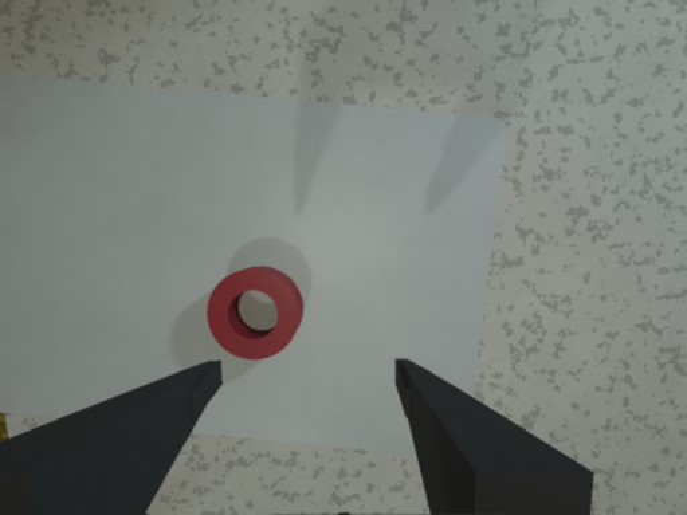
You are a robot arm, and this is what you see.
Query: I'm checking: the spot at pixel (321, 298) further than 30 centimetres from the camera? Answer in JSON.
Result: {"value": false}
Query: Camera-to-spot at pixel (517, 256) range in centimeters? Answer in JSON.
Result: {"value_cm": 20.6}
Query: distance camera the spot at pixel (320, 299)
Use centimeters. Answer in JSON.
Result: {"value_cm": 21.0}
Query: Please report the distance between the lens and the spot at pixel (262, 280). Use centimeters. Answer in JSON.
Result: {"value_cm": 19.1}
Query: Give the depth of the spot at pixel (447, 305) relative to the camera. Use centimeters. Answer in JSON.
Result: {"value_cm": 20.9}
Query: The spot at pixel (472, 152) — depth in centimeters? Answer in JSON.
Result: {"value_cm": 20.1}
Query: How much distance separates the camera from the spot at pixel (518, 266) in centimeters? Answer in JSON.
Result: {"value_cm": 20.6}
